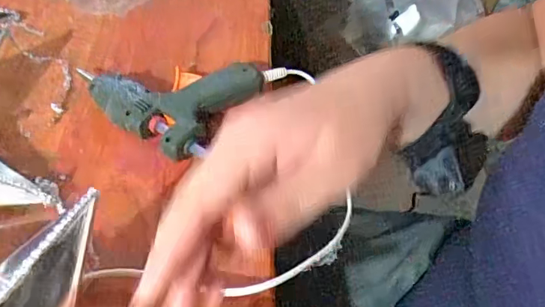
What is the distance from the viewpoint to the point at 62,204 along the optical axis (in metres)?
0.348

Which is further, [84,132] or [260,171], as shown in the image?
[84,132]

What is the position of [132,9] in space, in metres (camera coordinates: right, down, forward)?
(-0.145, -0.150, 0.503)

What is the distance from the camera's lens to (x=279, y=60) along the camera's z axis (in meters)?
1.109

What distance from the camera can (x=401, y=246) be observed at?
1.472 feet

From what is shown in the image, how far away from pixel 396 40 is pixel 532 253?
33.12 inches

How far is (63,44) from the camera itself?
460 mm

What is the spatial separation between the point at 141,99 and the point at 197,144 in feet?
0.204

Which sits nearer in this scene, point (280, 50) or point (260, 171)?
point (260, 171)

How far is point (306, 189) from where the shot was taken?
211mm

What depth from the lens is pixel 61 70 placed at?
0.433 meters

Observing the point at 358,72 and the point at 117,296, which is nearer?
the point at 358,72

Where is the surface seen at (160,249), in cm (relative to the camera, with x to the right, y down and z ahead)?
(-4.6, 4.0, 19.9)

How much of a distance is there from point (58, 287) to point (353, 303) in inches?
10.52

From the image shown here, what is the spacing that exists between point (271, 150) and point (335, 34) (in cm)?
91.8

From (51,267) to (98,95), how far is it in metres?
0.196

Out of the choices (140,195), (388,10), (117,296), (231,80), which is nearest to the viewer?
(117,296)

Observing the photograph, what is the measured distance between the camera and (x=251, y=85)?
0.418m

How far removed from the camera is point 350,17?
1052mm

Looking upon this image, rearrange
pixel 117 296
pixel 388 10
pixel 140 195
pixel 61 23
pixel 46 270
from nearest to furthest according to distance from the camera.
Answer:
pixel 46 270
pixel 117 296
pixel 140 195
pixel 61 23
pixel 388 10

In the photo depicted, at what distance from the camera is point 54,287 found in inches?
8.95

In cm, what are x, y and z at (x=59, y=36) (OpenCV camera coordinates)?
(-20.5, -11.3, 46.6)

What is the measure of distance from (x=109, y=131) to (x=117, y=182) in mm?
50
